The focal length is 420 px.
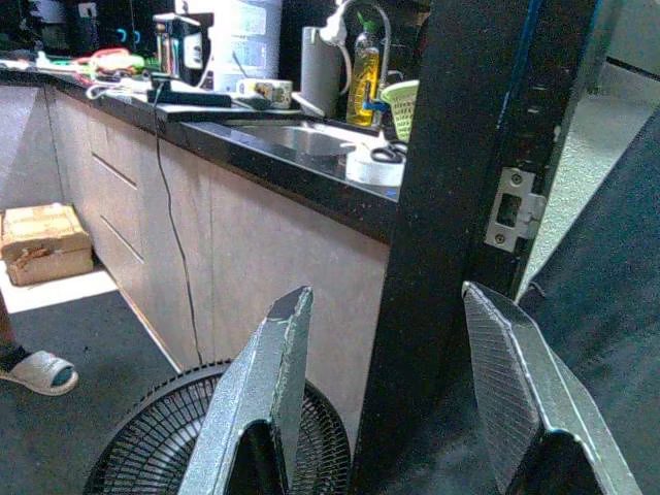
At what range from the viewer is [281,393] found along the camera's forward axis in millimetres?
74

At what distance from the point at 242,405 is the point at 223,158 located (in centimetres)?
74.9

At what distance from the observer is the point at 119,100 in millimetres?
1105

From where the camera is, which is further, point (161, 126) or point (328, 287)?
point (161, 126)

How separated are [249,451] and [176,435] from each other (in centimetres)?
49.0

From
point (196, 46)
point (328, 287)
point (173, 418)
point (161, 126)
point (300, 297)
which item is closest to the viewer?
point (300, 297)

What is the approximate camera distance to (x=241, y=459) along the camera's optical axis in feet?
0.214

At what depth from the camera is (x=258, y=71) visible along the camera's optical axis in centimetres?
116.4

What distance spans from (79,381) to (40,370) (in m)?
0.103

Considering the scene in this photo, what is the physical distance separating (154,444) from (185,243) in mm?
619

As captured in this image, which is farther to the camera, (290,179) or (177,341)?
(177,341)

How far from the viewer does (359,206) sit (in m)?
0.534

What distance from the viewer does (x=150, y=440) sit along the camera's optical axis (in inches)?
19.15

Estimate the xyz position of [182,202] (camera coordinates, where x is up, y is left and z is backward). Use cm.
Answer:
(11.1, 36.4, -101.1)

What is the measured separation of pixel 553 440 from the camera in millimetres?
66

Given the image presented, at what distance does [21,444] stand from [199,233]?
66.5cm

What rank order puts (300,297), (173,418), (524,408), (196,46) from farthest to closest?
(196,46), (173,418), (300,297), (524,408)

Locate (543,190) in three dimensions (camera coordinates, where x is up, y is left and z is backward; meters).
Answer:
(0.045, -0.160, -0.322)

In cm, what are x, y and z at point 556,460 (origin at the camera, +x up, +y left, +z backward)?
(-3.3, -3.5, -6.6)

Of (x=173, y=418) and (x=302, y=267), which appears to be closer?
(x=173, y=418)

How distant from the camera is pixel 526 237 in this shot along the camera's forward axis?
334mm

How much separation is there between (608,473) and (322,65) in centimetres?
108.3

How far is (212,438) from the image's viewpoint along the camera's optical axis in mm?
67
